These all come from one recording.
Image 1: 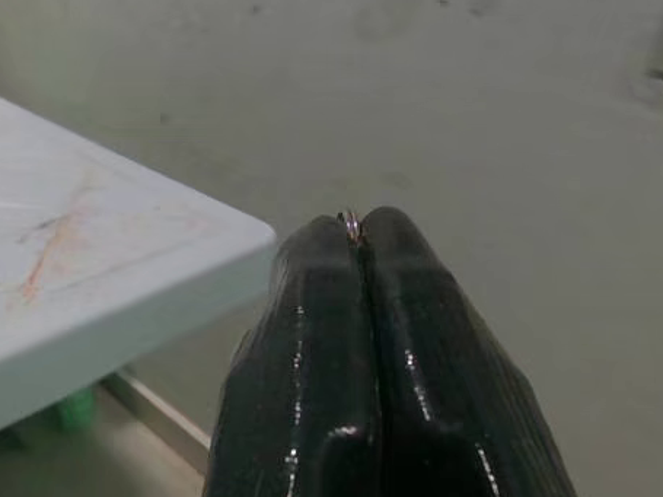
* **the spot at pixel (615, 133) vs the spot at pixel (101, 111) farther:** the spot at pixel (101, 111)
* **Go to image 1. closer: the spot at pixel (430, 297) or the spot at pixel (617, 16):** the spot at pixel (430, 297)
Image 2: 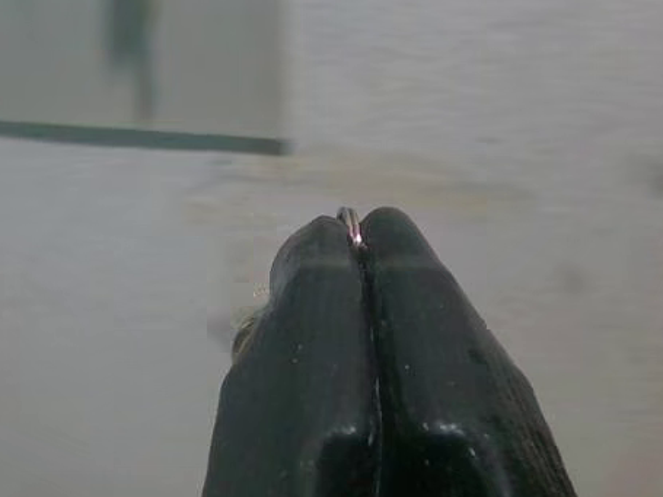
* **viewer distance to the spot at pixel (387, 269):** 79 millimeters
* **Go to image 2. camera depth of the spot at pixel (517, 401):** 65 millimeters
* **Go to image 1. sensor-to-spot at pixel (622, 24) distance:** 449 millimeters
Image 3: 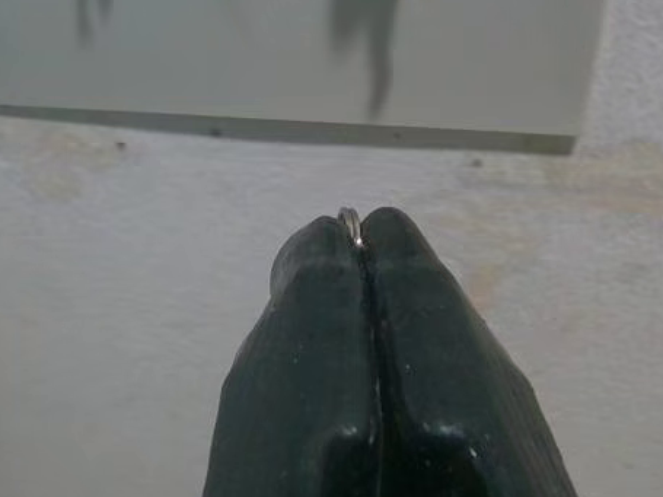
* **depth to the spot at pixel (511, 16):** 208 millimeters
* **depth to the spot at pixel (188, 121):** 263 millimeters
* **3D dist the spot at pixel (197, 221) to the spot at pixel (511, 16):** 169 millimeters
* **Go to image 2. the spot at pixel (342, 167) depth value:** 307 millimeters
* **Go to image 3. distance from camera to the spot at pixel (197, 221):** 292 millimeters
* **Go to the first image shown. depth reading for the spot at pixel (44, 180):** 437 millimeters
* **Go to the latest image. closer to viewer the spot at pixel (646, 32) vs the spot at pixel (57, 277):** the spot at pixel (646, 32)
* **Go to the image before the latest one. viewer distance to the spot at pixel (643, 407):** 346 millimeters
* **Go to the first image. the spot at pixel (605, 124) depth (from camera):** 482 millimeters
